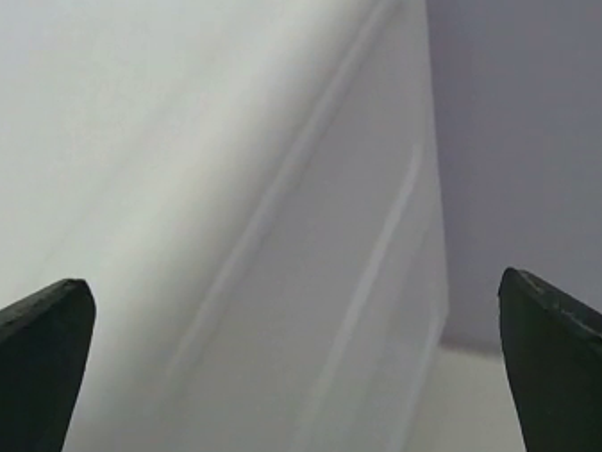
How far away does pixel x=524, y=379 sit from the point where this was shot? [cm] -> Around 13.1 cm
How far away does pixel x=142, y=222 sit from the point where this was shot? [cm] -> Around 24.4 cm
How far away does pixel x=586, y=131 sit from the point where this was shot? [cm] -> Around 46.8 cm
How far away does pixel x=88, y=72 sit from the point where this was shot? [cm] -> Around 32.0 cm
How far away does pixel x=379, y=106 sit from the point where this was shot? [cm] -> Around 38.8 cm
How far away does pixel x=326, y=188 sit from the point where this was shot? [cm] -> Around 33.3 cm
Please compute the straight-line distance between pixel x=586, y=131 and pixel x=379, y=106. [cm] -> Around 16.9 cm
